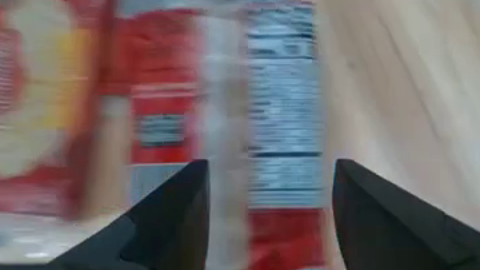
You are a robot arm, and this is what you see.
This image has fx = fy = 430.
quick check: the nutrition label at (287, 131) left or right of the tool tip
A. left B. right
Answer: B.
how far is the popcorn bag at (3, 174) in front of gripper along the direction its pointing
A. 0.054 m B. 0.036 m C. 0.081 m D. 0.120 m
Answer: D.
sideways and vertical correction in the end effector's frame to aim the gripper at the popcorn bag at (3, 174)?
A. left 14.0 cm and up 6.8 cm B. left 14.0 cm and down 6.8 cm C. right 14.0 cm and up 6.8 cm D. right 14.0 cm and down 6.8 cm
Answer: B.
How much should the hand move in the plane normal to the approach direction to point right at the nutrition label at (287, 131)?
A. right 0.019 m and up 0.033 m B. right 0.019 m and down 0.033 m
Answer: B.
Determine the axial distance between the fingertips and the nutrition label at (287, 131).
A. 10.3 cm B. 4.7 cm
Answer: A.
